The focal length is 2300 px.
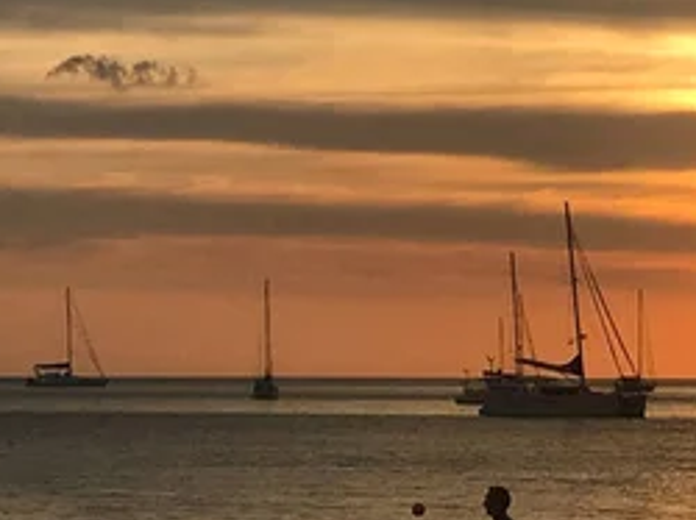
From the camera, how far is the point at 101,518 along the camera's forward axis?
257ft

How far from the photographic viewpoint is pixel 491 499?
2412cm

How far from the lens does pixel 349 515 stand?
80.0 m

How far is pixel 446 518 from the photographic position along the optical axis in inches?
3140

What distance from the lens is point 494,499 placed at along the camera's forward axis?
24024mm
